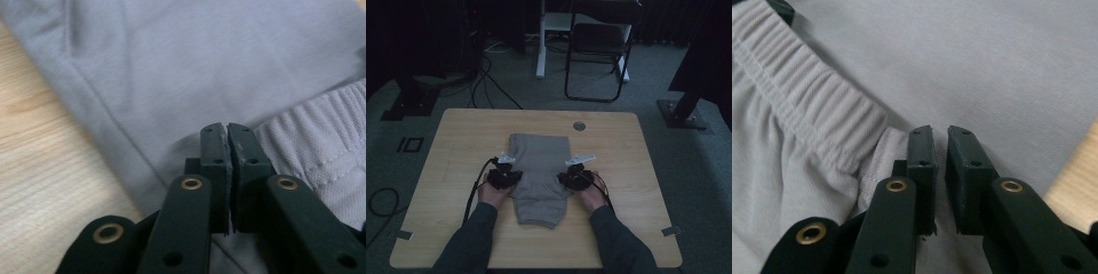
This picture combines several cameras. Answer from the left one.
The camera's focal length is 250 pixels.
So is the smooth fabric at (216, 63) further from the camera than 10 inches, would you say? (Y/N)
N

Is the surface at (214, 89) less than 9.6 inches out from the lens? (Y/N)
Y

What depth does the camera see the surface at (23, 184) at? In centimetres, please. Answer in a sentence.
Along the camera's viewing axis, the surface at (23, 184) is 10.7 centimetres out.

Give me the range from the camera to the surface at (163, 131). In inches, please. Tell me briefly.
The surface at (163, 131) sits 4.3 inches from the camera.

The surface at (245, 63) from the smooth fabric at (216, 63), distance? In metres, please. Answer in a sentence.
Measured point to point, the surface at (245, 63) and the smooth fabric at (216, 63) are 0.019 metres apart.

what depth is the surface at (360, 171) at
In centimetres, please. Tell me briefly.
The surface at (360, 171) sits 10.4 centimetres from the camera.

